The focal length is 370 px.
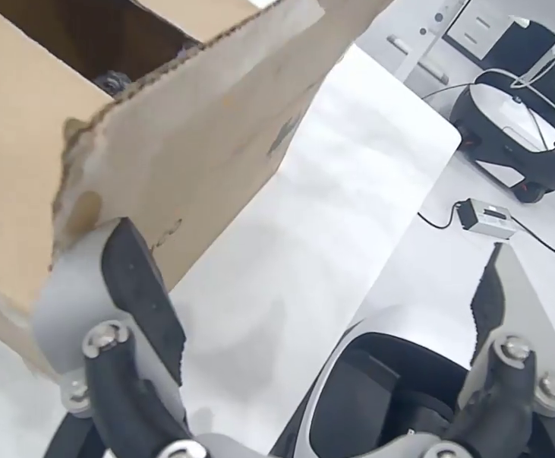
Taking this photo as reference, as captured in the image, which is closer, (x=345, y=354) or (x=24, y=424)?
(x=24, y=424)

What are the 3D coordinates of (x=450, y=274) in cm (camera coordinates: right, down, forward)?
(64.2, 17.0, 128.8)

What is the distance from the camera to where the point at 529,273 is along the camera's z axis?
1.473 m

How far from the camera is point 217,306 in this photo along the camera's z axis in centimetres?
33.9

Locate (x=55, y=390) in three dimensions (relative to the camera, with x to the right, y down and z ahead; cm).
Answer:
(-15.9, 11.6, 26.8)

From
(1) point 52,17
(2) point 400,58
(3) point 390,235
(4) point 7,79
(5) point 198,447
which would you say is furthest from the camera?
(2) point 400,58

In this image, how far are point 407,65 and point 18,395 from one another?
1813 mm

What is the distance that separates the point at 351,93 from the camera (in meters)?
0.621

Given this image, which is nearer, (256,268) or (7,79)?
(7,79)

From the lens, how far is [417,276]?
123.1 cm

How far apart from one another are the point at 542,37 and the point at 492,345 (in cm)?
310.2

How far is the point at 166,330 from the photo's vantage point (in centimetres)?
10.7

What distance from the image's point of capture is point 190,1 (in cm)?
28.9

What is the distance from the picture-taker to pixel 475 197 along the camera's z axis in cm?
163.7

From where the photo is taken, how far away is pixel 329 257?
1.361 feet

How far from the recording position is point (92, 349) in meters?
0.083

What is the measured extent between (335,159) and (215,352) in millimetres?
315

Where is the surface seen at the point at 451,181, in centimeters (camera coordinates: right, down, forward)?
(81.4, -22.1, 162.6)

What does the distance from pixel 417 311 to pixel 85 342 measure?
29.93 inches

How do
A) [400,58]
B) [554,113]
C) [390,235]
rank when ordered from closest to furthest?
[390,235] → [554,113] → [400,58]

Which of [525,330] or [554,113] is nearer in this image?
[525,330]

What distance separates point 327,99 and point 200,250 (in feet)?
1.207

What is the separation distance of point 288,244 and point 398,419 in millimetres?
551
